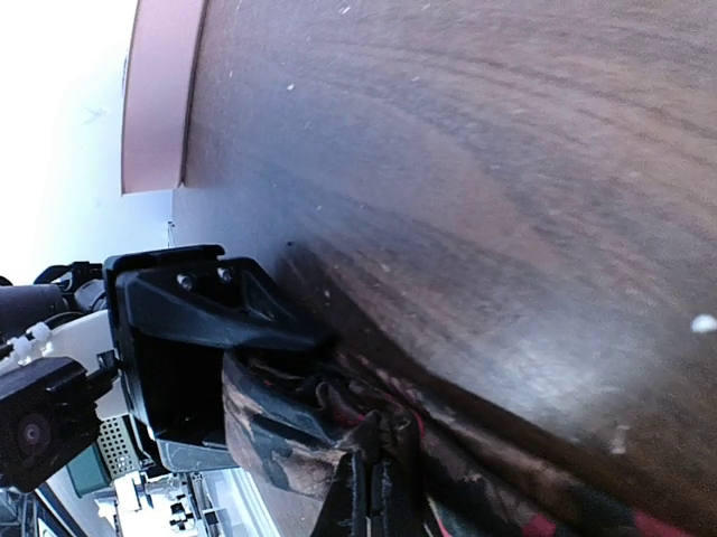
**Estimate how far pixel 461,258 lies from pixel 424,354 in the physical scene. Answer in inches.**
1.1 in.

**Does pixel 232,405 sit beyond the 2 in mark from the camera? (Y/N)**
Y.

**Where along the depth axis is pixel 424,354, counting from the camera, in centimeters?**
9.2 cm.

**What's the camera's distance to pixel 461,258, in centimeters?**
7.9 cm.

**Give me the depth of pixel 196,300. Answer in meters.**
0.121 m.

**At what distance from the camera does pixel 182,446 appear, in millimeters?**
135 mm.

